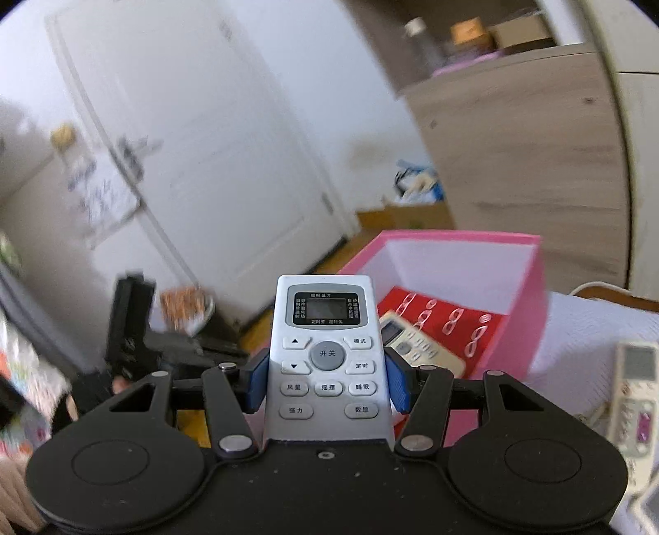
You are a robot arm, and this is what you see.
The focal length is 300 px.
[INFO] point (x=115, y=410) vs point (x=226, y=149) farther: Point (x=226, y=149).
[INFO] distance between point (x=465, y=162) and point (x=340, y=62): 31.9 inches.
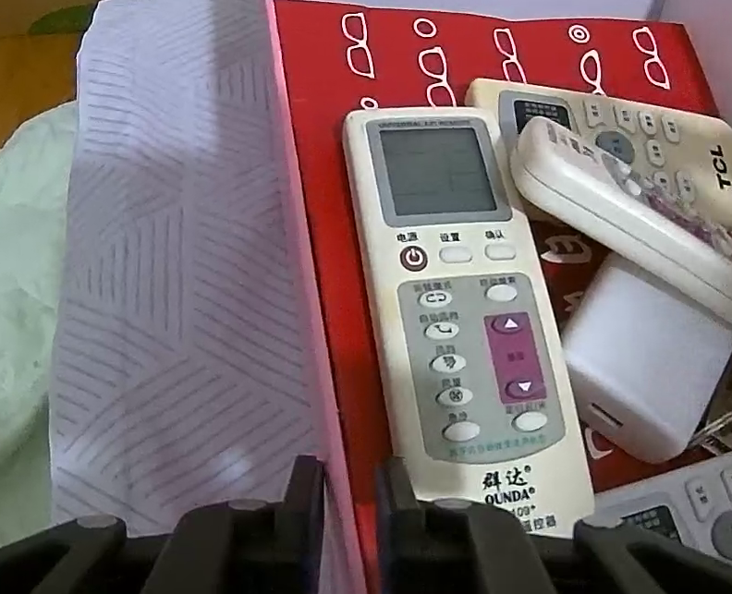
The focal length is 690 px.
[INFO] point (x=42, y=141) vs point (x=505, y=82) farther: Point (x=42, y=141).
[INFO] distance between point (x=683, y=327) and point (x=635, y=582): 6.1 inches.
